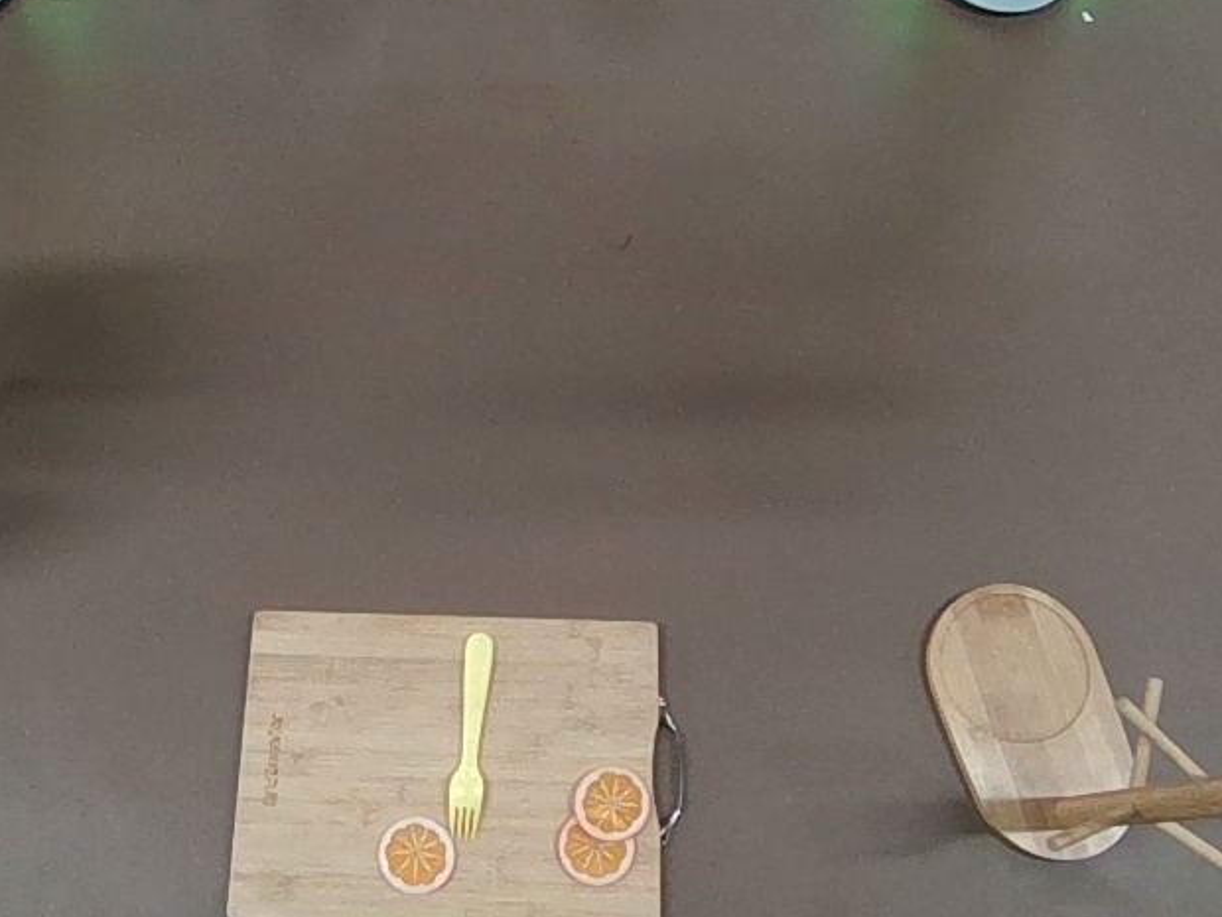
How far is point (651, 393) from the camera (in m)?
1.142
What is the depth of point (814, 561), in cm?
108.6
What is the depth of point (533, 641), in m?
1.053
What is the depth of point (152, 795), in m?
1.030
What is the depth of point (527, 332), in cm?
116.6
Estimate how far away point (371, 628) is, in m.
1.059
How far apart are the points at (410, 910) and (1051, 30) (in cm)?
100.5
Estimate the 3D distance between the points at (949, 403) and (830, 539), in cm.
16.7
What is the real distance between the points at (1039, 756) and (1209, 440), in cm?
32.7
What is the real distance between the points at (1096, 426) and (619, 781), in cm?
52.0
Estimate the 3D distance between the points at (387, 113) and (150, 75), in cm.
24.0
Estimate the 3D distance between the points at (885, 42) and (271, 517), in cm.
75.0
